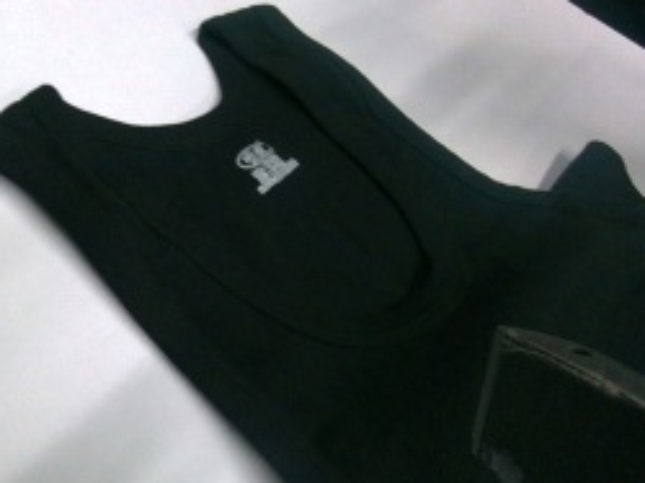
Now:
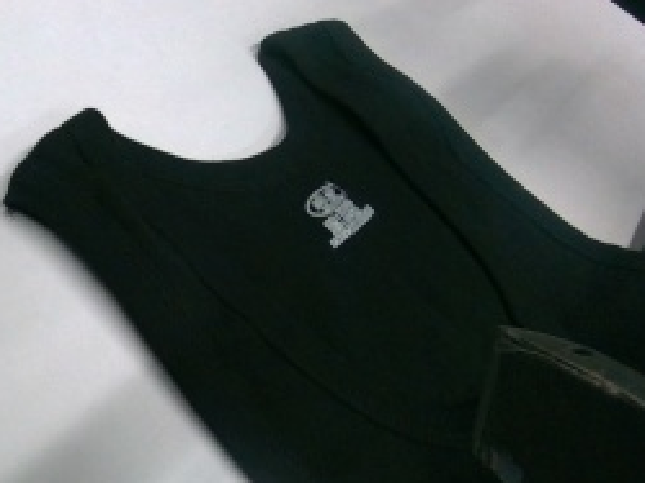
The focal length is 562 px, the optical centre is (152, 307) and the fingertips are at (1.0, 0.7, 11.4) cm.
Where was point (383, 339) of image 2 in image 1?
[302, 265]
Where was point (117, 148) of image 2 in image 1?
[70, 117]
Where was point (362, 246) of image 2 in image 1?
[286, 192]
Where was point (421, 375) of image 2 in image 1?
[337, 293]
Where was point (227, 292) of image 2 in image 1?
[165, 229]
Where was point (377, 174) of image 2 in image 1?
[302, 132]
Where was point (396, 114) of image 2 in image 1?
[320, 82]
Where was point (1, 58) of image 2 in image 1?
out of view
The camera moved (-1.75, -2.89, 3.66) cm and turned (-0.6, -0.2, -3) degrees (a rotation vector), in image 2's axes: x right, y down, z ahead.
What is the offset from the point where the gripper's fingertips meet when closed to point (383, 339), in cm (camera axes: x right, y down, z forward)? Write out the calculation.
In image 1: (302, 265)
Lens distortion: small
Without the rotation = (302, 265) rotated by (0.6, 0.2, 3) degrees = (306, 267)
Shift in x = 306 - 383 = -77 px
Pixels from centre = 306 - 152 = 154 px
Depth = (focal length * move right - pixels from centre * move ahead) / shift = (562 * (-1.75) - 154 * 3.66) / (-77) = (-983.5 - 563.64) / (-77) = -1547.14 / (-77) = 20.1 cm
Right of the camera = (x - centre x) * depth / focal length = (383 - 152) * 20.1 / 562 = 8.3 cm
Down from the camera = (y - centre y) * depth / focal length = (339 - 307) * 20.1 / 562 = 1.1 cm
Offset = (right, down, depth) - fingertips = (8.3, 1.1, 20.1) - (1.0, 0.7, 11.4) = (7.3, 0.4, 8.7) cm
Between the fingers? no
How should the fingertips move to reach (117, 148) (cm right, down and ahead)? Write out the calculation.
In image 1: (70, 117)
Lens distortion: small
Without the rotation = (70, 117) rotated by (0.6, 0.2, 3) degrees = (82, 107)
Shift in y = 107 - 148 = -41 px
Pixels from centre = 107 - 307 = -200 px
Depth = (focal length * move down - pixels from centre * move ahead) / shift = (562 * (-2.89) - (-200) * 3.66) / (-41) = (-1624.18 - (-732)) / (-41) = -892.18 / (-41) = 21.8 cm
Right of the camera = (x - centre x) * depth / focal length = (117 - 152) * 21.8 / 562 = -1.4 cm
Down from the camera = (y - centre y) * depth / focal length = (148 - 307) * 21.8 / 562 = -6.2 cm
Offset = (right, down, depth) - fingertips = (-1.4, -6.2, 21.8) - (1.0, 0.7, 11.4) = (-2.4, -6.9, 10.4) cm
Between the fingers? no
